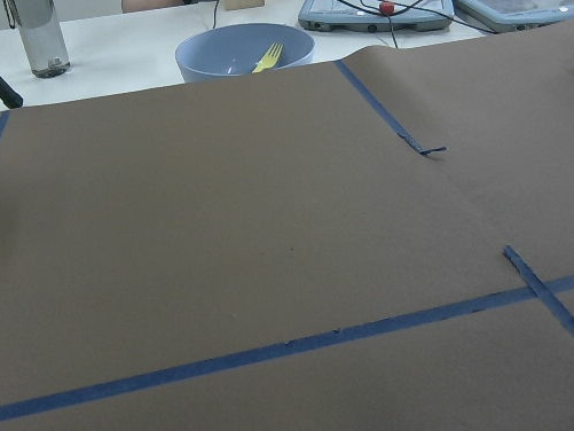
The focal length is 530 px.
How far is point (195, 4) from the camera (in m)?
1.246
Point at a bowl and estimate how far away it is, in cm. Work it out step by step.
Pixel: (226, 52)
Edge pixels: (177, 58), (313, 39)
Span in the image = √((313 − 177)² + (58 − 39)²) = 137 px
Real span ≈ 19.4 cm
Distance = focal length × real span / span in the image = 530 × 19.4 / 137 = 75.1 cm
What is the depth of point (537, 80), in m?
0.584
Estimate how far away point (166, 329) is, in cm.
33.7
